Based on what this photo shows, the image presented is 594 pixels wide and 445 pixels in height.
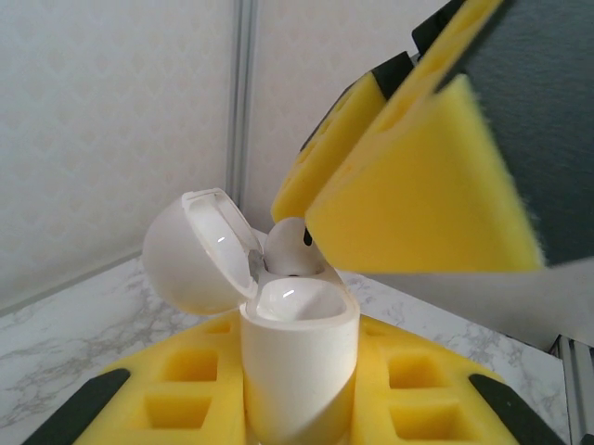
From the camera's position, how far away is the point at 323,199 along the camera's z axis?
73 millimetres

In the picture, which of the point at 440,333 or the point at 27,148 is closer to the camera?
the point at 27,148

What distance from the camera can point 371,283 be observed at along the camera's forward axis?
698mm

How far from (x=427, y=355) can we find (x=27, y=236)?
0.631 metres

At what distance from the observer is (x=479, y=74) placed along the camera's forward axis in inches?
2.08

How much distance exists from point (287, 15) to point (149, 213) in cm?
47.8

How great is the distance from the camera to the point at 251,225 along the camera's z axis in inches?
36.70

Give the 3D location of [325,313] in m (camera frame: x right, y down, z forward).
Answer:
(0.006, 0.017, 0.068)

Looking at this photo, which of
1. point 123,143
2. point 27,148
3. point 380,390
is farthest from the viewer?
point 123,143

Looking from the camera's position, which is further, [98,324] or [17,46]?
[98,324]

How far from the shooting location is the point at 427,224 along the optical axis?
2.46 inches

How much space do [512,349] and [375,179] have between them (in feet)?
2.136

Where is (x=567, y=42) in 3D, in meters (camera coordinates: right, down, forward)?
(0.041, -0.027, 0.054)

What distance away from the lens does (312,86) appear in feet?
2.397

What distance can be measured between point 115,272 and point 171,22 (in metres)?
0.439

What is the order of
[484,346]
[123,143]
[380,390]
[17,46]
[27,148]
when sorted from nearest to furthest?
1. [380,390]
2. [17,46]
3. [27,148]
4. [484,346]
5. [123,143]

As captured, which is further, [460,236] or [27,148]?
[27,148]

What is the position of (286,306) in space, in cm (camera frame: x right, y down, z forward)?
(-0.2, 1.6, 6.9)

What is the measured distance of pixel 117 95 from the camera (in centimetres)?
57.3

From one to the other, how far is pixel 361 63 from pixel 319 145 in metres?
0.616

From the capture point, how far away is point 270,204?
2.893 ft

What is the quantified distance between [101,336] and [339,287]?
0.522m

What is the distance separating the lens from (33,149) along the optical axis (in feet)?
1.631
